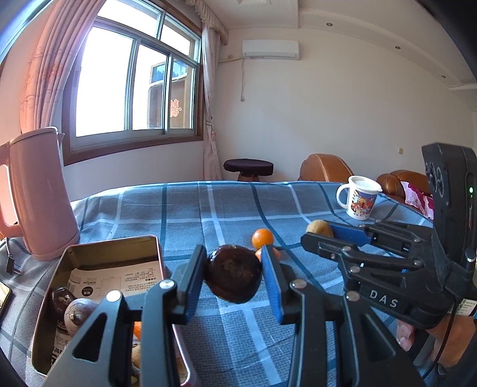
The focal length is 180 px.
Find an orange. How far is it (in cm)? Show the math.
Location: (262, 237)
Opposite edges: (251, 241), (272, 234)
Size in pixels = √((272 - 251)² + (241 - 234)²) = 22 px
Physical size ≈ 3.7 cm
Depth = focal length × physical size / size in pixels = 180 × 3.7 / 22 = 30.3 cm
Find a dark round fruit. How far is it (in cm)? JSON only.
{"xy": [232, 274], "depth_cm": 10.4}
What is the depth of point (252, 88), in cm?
217.8
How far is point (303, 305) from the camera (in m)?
0.06
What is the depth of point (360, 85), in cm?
168.7
